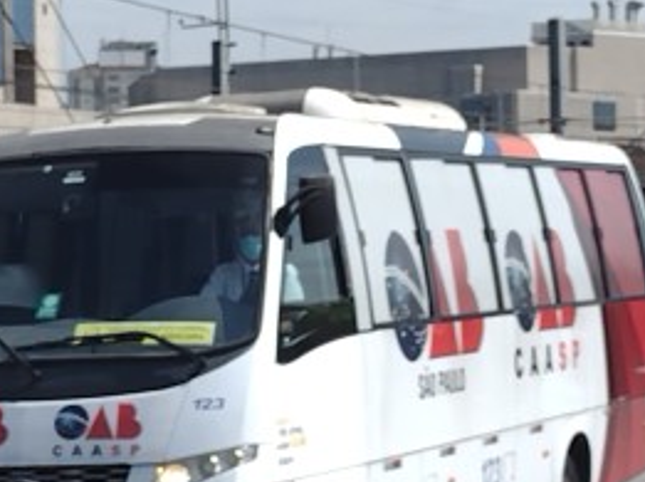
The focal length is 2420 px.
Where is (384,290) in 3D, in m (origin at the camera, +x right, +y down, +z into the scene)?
(0.34, 0.27, 13.36)

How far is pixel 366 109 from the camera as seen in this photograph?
14.4m

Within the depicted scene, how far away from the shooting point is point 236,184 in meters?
12.3

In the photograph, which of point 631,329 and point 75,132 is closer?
point 75,132

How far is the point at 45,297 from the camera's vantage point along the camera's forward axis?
39.5ft

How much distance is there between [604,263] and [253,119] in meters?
5.82

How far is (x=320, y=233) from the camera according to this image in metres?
12.3

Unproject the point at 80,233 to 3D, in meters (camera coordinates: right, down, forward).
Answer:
(-1.22, -0.04, 12.20)

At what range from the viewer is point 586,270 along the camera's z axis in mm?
17494

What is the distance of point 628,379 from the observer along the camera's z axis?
18.3 meters

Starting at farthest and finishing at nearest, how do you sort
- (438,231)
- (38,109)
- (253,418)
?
(38,109), (438,231), (253,418)

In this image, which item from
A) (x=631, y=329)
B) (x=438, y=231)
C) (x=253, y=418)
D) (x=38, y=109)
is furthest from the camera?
(x=38, y=109)

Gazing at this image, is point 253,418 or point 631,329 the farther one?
point 631,329

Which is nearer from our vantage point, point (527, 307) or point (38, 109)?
point (527, 307)

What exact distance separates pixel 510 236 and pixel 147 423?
196 inches

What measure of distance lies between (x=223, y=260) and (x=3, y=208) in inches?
51.7

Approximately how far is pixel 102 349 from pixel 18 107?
6319 centimetres

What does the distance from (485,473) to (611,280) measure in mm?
3692

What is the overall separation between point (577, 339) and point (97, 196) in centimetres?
557

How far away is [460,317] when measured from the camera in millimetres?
14564

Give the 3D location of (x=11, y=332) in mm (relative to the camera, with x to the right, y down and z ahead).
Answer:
(-1538, 451, 11912)

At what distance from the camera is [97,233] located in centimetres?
1218

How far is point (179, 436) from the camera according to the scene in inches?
446
